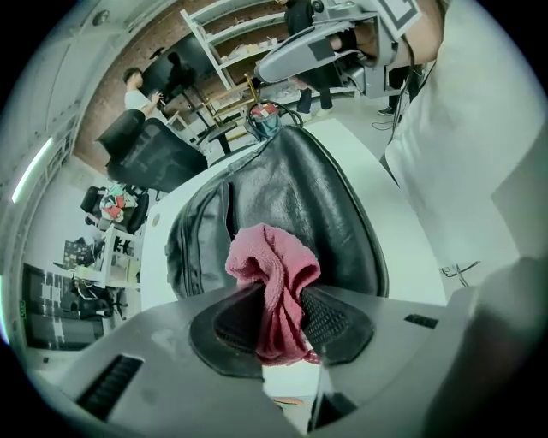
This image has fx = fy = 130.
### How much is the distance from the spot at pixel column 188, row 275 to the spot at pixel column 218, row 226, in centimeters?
Roughly 11.9 centimeters.

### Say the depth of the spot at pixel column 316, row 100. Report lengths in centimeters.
Roughly 165.7 centimeters.

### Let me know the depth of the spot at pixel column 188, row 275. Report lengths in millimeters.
Roughly 214 millimeters.

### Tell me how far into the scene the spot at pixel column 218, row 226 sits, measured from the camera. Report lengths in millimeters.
Roughly 229 millimeters.

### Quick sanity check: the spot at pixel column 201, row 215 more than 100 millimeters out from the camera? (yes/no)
Yes.

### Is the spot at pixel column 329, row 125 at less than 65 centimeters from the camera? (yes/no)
Yes.

